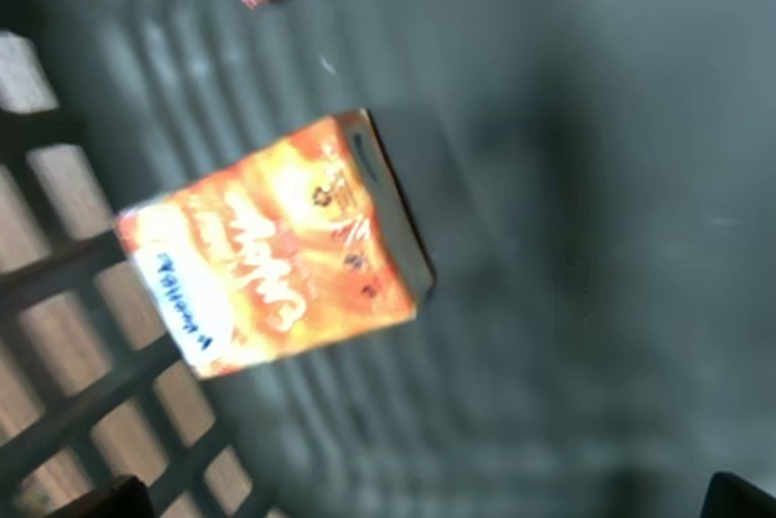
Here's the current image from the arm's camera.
<question>How long would the orange carton at (273, 251) be if I held it up to a ruler in cm? Answer in JSON.</question>
<answer>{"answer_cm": 7.6}</answer>
<question>Am I right that the orange carton at (273, 251) is wider than 3 cm? Answer in JSON.</question>
<answer>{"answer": true}</answer>
<question>how far away is the orange carton at (273, 251) from the camera in this shot
Report lengths in cm. Answer in JSON.</question>
<answer>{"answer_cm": 14.9}</answer>
